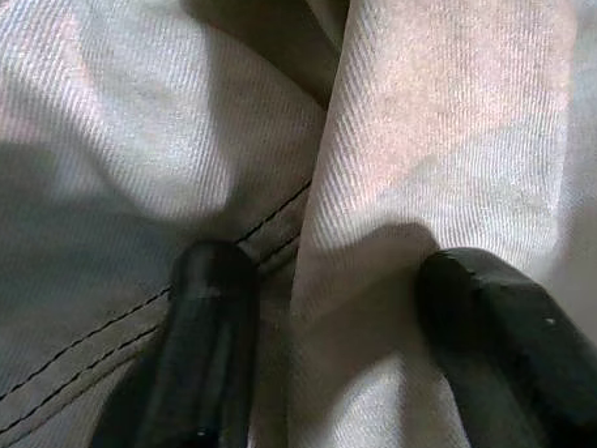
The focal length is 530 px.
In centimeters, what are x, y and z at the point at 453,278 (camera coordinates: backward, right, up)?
(-8.7, 2.6, -0.9)

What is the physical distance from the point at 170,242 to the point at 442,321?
0.050 m

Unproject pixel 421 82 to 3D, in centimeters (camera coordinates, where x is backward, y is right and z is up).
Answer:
(-9.2, 2.1, 2.5)

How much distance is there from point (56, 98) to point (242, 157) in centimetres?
3.2

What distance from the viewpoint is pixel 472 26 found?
0.318ft

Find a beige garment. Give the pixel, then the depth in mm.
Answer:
(433, 93), 95 mm

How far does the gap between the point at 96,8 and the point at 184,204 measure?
0.117 feet

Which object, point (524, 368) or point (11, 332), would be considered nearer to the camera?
point (524, 368)

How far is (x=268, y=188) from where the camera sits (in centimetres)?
9.8

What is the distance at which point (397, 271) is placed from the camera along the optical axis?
9.7 cm

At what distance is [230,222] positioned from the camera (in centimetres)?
9.8

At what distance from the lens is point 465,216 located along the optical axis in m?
0.104

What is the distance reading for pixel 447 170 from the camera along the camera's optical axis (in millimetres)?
101

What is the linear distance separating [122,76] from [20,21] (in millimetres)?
17

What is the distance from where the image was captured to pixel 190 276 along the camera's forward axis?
0.082m

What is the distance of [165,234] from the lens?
96 mm

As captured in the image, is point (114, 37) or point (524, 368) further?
point (114, 37)
